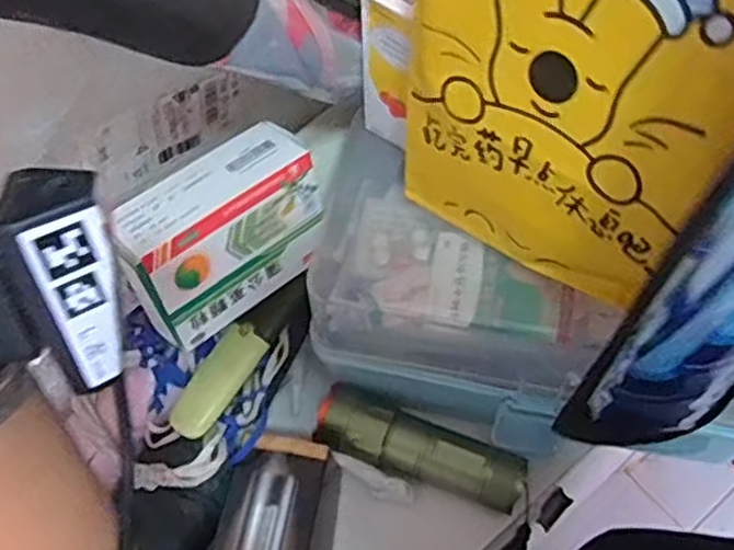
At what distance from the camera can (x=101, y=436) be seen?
1.759 feet

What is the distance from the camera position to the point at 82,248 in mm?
223

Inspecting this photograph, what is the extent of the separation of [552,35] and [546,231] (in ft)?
0.392

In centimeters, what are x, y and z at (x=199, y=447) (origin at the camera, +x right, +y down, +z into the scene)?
(-11.9, 12.3, 54.0)

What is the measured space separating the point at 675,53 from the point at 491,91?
98 mm

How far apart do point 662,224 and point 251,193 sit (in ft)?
0.833

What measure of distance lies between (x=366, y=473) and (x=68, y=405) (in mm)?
223

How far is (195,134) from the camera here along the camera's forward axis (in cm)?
56.5

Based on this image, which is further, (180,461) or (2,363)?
(180,461)

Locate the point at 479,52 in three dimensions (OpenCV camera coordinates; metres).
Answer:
(0.056, -0.112, 0.380)

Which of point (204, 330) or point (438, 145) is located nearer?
point (438, 145)

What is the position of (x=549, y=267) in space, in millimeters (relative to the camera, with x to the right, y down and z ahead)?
(111, -4, 460)

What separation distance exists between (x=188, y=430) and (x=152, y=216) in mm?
157

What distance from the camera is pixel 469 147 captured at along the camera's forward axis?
1.389 feet

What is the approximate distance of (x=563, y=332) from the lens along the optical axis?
486 mm

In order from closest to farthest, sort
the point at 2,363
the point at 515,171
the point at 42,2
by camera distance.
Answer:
the point at 2,363 < the point at 42,2 < the point at 515,171

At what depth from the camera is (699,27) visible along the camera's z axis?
0.993 feet

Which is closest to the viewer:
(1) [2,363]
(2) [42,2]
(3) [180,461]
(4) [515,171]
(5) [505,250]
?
(1) [2,363]

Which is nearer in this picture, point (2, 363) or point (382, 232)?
point (2, 363)

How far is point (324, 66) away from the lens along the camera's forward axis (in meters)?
0.448

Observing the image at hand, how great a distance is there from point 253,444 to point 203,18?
31.1 centimetres

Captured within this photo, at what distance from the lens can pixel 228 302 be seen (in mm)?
523

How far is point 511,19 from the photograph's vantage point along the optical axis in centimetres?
35.7
